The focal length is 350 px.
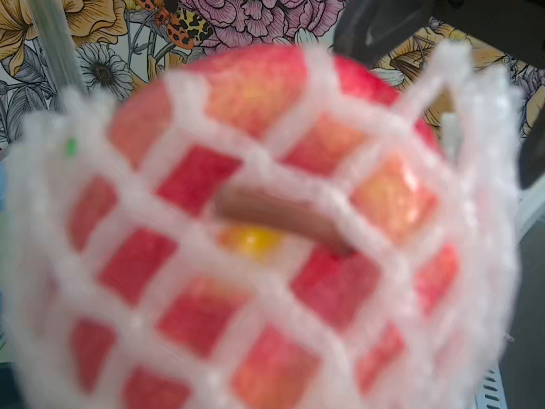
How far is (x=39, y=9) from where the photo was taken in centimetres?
71.2

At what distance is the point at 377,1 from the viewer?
93mm

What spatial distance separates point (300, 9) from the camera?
0.59m

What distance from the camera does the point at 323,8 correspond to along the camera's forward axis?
1.887 feet

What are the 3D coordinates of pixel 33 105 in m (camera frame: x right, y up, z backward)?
(-0.464, 0.185, -0.767)

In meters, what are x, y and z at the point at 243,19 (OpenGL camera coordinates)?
(-0.047, 0.307, -0.628)

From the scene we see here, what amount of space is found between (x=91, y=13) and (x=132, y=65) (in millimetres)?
105

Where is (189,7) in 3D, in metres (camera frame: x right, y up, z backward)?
(-0.142, 0.329, -0.644)

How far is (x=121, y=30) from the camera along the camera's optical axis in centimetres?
71.6

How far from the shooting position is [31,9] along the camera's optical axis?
70.8 cm

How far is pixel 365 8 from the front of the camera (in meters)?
0.09

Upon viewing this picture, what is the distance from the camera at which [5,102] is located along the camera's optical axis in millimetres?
709

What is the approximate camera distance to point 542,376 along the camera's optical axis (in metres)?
0.43
